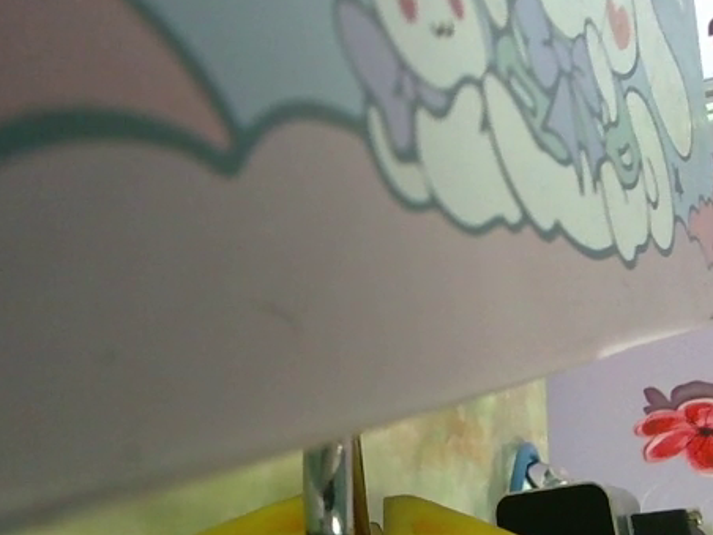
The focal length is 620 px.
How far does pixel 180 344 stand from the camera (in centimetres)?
3.8

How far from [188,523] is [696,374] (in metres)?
0.590

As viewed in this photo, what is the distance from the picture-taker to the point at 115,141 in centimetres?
3.7

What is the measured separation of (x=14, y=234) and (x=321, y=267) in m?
0.020

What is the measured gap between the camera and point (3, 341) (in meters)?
0.033

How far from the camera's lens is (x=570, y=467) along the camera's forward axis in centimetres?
60.0

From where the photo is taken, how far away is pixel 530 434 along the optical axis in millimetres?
490

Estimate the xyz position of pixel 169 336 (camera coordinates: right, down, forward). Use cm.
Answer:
(-1.2, 0.4, 3.8)

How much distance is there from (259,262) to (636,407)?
640 mm

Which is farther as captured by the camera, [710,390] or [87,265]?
[710,390]

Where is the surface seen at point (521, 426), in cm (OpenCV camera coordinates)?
(12.3, 11.9, 46.1)

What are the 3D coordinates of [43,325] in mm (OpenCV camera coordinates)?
(-18, 3, 34)

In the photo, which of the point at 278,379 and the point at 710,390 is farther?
the point at 710,390

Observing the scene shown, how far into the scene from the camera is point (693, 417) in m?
0.578

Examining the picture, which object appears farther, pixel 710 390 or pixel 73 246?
pixel 710 390

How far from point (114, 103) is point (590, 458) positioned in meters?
0.642

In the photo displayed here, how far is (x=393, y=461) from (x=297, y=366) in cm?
20.4

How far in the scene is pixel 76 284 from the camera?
35mm

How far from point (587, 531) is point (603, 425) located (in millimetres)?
456

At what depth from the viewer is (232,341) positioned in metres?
0.041

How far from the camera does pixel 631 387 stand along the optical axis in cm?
61.2
